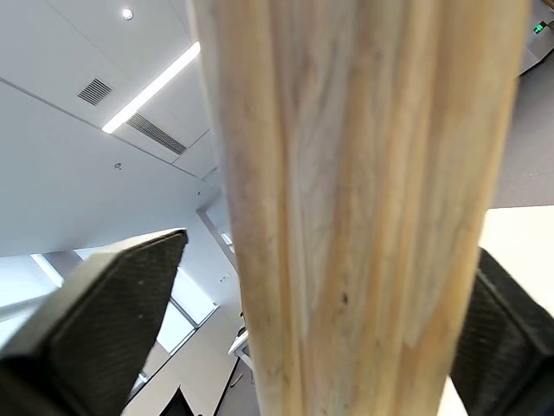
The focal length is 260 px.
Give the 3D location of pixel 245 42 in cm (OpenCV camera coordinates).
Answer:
(-0.8, -3.2, 4.7)

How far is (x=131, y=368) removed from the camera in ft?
0.222

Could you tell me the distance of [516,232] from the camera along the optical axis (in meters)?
0.574

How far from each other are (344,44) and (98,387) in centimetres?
8.4

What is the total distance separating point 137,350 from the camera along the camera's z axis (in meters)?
0.070

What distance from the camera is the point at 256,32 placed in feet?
0.152

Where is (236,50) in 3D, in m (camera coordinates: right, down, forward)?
(-0.009, -0.031, 0.048)

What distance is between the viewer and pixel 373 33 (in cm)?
4.4

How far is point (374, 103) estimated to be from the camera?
48mm

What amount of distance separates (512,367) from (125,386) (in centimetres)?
8.8

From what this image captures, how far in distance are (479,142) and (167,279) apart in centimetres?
9.0

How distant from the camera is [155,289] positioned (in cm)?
7.9

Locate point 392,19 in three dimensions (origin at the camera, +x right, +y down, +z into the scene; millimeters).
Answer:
(17, -33, 44)

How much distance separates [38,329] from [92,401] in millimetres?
20

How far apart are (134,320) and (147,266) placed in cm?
1.4

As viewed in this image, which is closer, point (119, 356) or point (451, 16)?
point (451, 16)

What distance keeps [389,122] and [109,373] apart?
82 millimetres

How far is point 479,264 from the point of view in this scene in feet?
0.212

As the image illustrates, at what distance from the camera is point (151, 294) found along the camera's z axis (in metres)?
0.078
